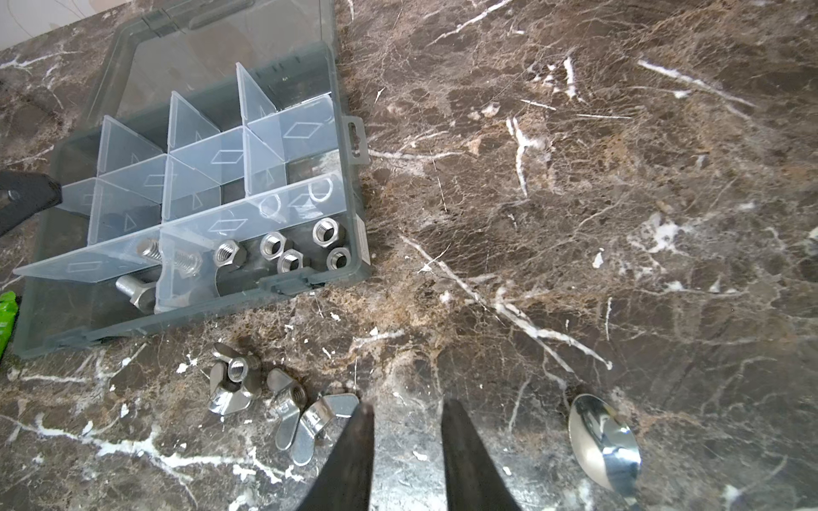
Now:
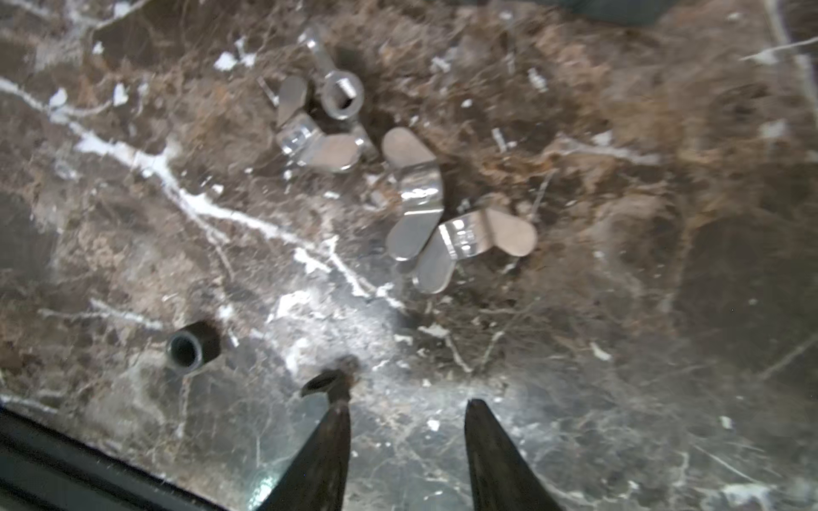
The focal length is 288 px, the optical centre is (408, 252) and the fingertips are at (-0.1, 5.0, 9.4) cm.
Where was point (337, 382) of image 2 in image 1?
out of view
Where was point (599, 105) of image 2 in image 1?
[367, 316]
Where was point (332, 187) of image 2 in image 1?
[247, 416]
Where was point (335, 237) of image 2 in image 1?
[254, 447]
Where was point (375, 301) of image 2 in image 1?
[286, 482]
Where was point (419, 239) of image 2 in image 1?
[290, 433]
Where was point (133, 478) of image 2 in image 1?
out of view
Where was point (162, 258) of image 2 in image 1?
out of view
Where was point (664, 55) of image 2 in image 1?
[385, 283]
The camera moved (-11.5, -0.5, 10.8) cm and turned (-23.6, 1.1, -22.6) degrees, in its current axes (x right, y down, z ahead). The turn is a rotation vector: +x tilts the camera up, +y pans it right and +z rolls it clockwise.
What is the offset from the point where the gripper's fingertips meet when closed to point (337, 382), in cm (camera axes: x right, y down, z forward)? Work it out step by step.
In image 1: out of view, so can't triangulate
Estimated depth: about 12.9 cm
Right of the camera: about -3.2 cm
Down from the camera: about 5.5 cm
From the fingertips = (right, down, depth) - fingertips = (-3.2, 5.5, 12.9) - (-0.1, 5.0, 9.4) = (-3.1, 0.5, 3.5) cm
Between the fingers? no
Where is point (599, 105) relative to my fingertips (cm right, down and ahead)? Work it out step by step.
In image 1: (367, 316)
Lens distortion: small
With the camera's turn undone = (367, 316) rotated by (23.6, -1.1, 22.6) degrees = (363, 177)
Disparity in x = 363 - 599 = -236 px
Pixels from centre = 363 - 408 = -45 px
Depth = (focal length * move right - pixels from centre * move ahead) / disparity = (288 * (-11.5) - (-45) * 10.8) / (-236) = (-3312 - (-486)) / (-236) = -2826 / (-236) = 12.0 cm
Right of the camera: about 8.0 cm
Down from the camera: about -5.7 cm
From the fingertips = (right, down, depth) - fingertips = (8.0, -5.7, 12.0) - (-0.1, 5.0, 9.4) = (8.1, -10.7, 2.6) cm
Between the fingers? no
